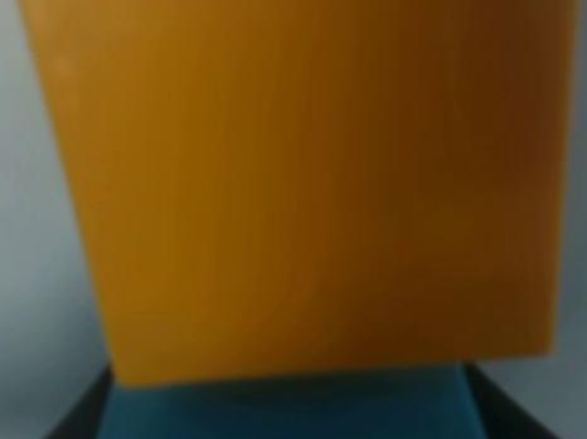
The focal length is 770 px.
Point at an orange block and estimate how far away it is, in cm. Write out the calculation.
Pixel: (302, 140)
Opposite edges: (57, 138), (567, 138)
Size in pixels = 567 - 57 = 510 px
True size: about 4.9 cm
Depth = focal length * true size / size in pixels = 770 * 4.9 / 510 = 7.4 cm
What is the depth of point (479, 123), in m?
0.07
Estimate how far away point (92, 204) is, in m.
0.08
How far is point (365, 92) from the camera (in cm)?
7.1
